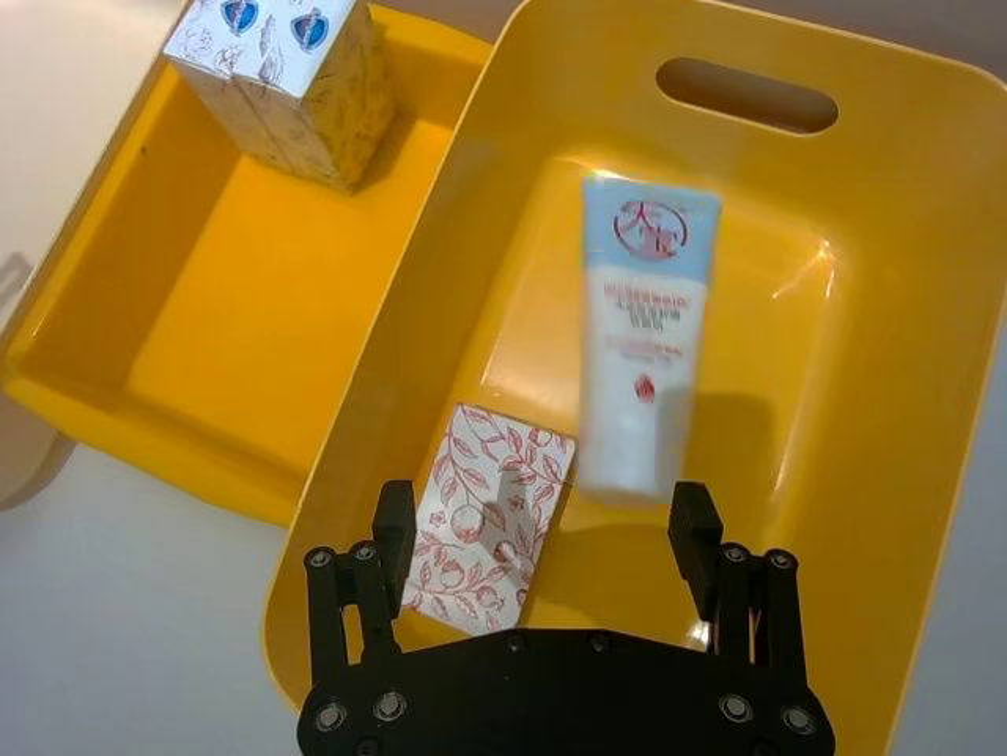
At its longest, the light-blue squeeze tube measures roughly 14.0 cm.
The width across the light-blue squeeze tube works out to 5.1 cm.
